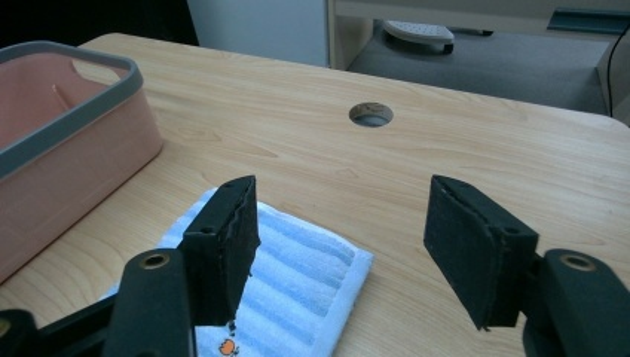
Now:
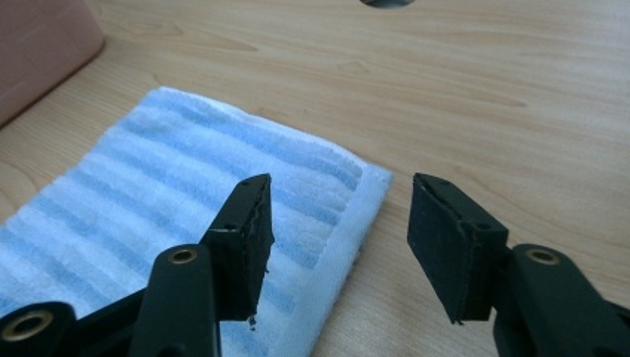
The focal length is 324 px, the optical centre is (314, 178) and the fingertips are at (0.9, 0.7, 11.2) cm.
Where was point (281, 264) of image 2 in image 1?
[304, 314]
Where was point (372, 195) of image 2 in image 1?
[361, 269]
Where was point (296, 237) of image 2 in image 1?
[313, 296]
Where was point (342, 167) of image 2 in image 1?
[342, 251]
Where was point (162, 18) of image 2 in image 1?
[204, 126]
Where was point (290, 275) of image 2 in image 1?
[310, 321]
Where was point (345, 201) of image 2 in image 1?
[344, 273]
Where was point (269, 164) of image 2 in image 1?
[294, 246]
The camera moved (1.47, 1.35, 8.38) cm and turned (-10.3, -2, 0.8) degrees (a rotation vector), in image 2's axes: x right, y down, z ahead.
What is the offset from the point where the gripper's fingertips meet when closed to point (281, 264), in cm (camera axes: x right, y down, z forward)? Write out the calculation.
Same point in image 1: (304, 314)
Lens distortion: small
With the camera's turn undone = (304, 314) rotated by (10.3, 2, -0.8) degrees = (317, 250)
Parallax in x = 317 - 281 = 36 px
Pixels from centre = 317 - 314 = 3 px
Depth = (focal length · move right - pixels from centre · move ahead) / parallax = (324 · 1.47 - 3 · 8.38) / 36 = (476.28 - 25.14) / 36 = 451.14 / 36 = 12.5 cm
Right of the camera = (x - centre x) · depth / focal length = (281 - 314) · 12.5 / 324 = -1.3 cm
Down from the camera = (y - centre y) · depth / focal length = (264 - 178) · 12.5 / 324 = 3.3 cm
Offset = (right, down, depth) - fingertips = (-1.3, 3.3, 12.5) - (0.9, 0.7, 11.2) = (-2.2, 2.6, 1.3) cm
Between the fingers? no
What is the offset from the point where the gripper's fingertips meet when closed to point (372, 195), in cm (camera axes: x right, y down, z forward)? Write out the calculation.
Same point in image 1: (361, 269)
Lens distortion: small, but the point shifts too little to triangulate reliably
Depth by eye ≈ 13.1 cm
Right of the camera = (x - centre x) · depth / focal length = (372 - 314) · 13.1 / 324 = 2.3 cm
Down from the camera = (y - centre y) · depth / focal length = (195 - 178) · 13.1 / 324 = 0.7 cm
Offset = (right, down, depth) - fingertips = (2.3, 0.7, 13.1) - (0.9, 0.7, 11.2) = (1.4, 0.0, 1.9) cm
Between the fingers? no
